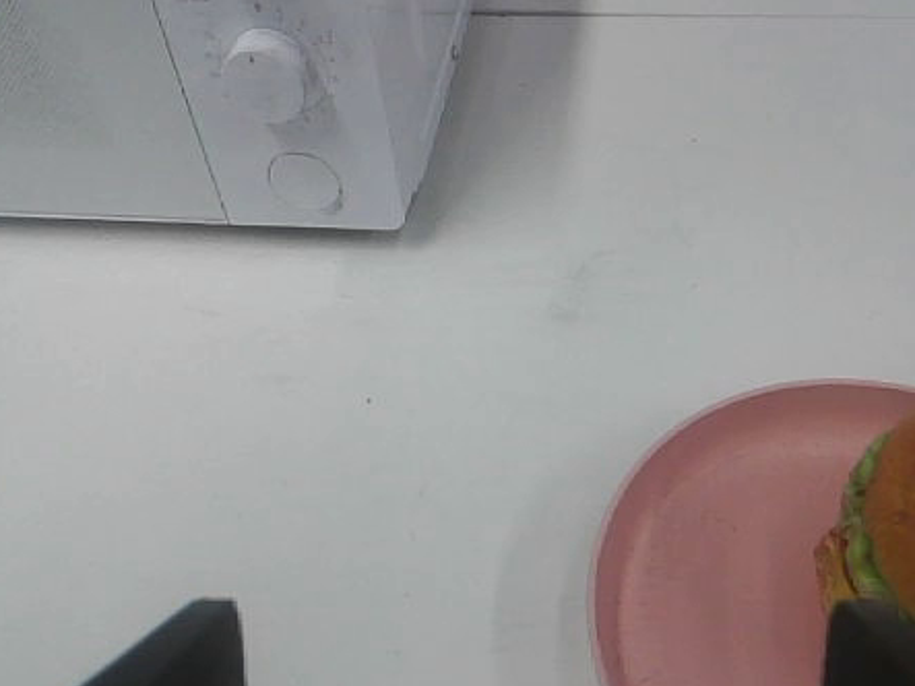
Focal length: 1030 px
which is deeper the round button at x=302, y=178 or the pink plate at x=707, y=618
round button
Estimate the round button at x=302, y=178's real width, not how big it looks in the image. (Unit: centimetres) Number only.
3.5
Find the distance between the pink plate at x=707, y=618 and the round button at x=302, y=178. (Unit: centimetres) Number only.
28.8
